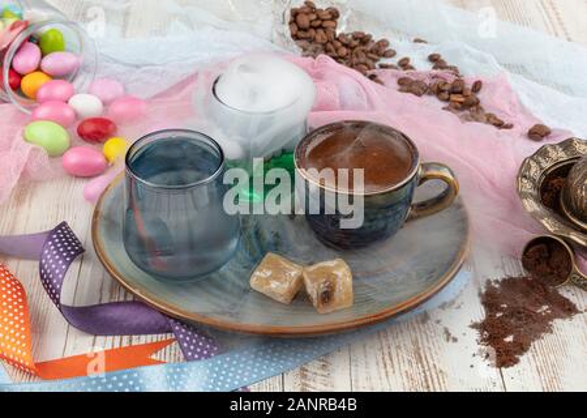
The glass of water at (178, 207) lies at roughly 68.0 centimeters from the camera.
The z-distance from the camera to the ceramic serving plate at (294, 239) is 73.3 centimeters.
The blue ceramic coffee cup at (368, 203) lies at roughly 69.1 centimeters from the camera.
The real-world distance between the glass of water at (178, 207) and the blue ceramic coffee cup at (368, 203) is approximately 10.5 centimeters.
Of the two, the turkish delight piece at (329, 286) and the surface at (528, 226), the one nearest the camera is the turkish delight piece at (329, 286).
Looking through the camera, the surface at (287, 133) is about 76.1 centimeters away.
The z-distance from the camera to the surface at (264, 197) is 76.4 centimeters.
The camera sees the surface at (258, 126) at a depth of 74.9 centimeters.
